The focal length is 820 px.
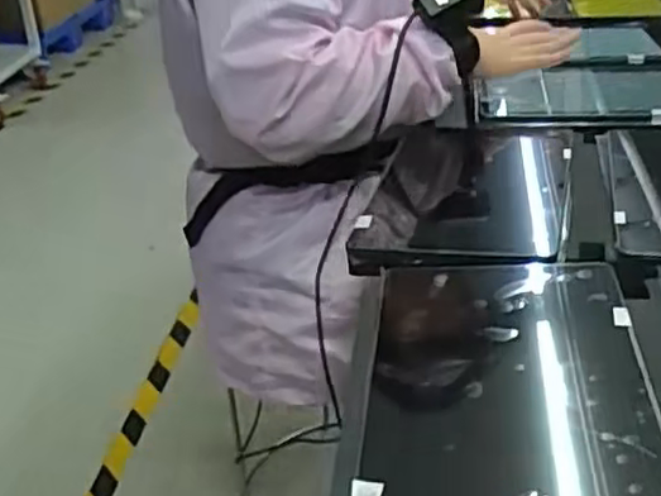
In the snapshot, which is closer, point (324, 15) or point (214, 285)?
point (324, 15)

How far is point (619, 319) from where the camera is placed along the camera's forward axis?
1.709ft

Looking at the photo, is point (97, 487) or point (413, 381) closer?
point (413, 381)

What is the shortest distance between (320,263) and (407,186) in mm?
146

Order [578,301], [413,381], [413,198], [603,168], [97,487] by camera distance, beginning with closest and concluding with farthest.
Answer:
[578,301] < [603,168] < [413,198] < [413,381] < [97,487]

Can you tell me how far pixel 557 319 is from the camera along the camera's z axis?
531 mm

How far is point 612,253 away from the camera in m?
0.602

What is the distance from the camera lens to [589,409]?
0.446 meters

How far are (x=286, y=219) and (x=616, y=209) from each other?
0.429 metres

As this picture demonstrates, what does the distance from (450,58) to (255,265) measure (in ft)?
1.100

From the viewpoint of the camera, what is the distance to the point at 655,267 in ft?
1.906

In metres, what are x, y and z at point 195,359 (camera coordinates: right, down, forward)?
(-0.294, 0.253, 1.908)

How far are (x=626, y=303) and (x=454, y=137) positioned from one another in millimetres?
364

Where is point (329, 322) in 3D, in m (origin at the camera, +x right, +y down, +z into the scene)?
(0.002, 0.087, 0.968)

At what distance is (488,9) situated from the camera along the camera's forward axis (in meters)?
1.235

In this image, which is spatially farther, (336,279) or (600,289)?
(336,279)

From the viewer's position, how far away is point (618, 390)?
45.7cm

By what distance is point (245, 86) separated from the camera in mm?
789

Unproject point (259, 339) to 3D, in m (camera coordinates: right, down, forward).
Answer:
(-0.083, 0.114, 1.033)

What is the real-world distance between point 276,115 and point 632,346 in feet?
1.387

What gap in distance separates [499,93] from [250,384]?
48.1 centimetres

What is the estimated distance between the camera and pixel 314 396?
3.356ft

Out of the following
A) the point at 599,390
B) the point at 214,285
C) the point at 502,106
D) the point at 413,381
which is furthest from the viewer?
the point at 413,381
